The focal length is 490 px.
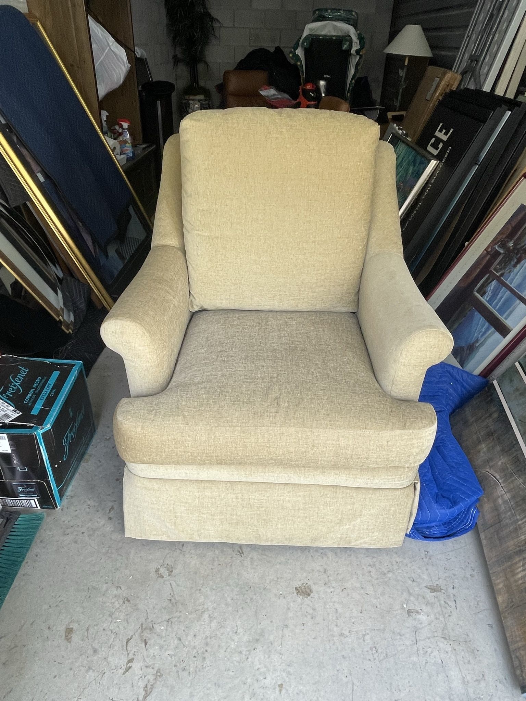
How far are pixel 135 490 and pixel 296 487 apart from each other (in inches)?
16.0

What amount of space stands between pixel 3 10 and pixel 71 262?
931 millimetres

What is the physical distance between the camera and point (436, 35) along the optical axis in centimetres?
368

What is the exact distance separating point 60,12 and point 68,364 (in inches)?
67.7

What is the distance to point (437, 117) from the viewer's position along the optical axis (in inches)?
101

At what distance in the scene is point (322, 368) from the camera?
4.09 ft

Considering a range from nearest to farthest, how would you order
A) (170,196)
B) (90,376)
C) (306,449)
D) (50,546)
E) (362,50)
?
(306,449) → (50,546) → (170,196) → (90,376) → (362,50)

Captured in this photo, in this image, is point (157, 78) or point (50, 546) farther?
point (157, 78)

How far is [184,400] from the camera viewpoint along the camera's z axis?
1136 mm

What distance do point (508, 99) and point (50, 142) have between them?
192 centimetres

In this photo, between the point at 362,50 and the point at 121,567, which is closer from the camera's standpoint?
the point at 121,567

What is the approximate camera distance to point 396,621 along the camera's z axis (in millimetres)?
1165

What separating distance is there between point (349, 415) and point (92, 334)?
55.8 inches

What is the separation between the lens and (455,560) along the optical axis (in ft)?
4.29

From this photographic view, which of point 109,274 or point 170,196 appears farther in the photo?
point 109,274

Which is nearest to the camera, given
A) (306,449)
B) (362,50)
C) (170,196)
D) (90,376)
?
(306,449)

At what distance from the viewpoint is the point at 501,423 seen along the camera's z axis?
1.40 m

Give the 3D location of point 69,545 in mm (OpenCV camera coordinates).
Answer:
(-521, 526, 1311)

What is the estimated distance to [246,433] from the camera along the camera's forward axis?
3.61ft

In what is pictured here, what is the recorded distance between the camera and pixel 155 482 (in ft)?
4.00

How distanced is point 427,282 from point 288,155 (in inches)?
46.8

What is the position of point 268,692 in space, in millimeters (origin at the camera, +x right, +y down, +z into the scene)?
(11, 723, 1028)

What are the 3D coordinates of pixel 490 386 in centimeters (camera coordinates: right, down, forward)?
(71, 11, 152)
